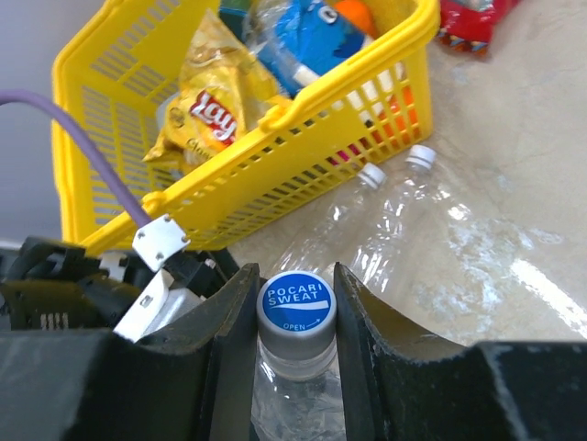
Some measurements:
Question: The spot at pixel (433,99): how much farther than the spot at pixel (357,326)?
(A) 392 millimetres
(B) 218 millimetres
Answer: A

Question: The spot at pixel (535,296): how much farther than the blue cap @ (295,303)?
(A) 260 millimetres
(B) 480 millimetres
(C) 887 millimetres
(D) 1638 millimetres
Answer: A

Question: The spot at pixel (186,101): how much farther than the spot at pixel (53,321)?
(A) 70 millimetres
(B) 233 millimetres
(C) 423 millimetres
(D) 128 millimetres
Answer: B

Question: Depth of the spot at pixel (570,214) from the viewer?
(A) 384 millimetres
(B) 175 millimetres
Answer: A

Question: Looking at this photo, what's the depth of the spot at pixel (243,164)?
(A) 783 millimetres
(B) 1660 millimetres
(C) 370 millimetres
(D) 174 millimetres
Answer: C

